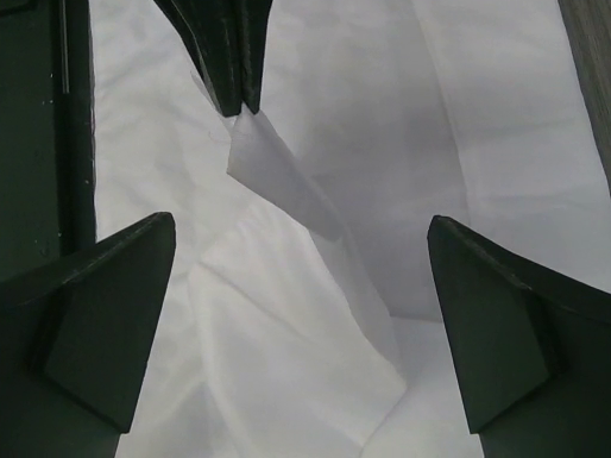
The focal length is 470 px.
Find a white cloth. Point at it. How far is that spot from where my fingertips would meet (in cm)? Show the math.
Where the fingertips would meet: pixel (298, 228), depth ≈ 14.9 cm
White cloth: pixel (422, 98), depth ≈ 33.0 cm
Forward = object depth - fingertip depth = 33.0 - 14.9 = 18.1 cm
Right of the fingertips ≈ 8.5 cm
Down from the fingertips ≈ -7.0 cm
Straight-line distance = √(forward² + right² + down²) = √(18.1² + 8.5² + (-7.0)²) = 21.2 cm
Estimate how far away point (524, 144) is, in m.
0.306
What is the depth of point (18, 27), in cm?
38.5
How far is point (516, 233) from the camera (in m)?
0.295
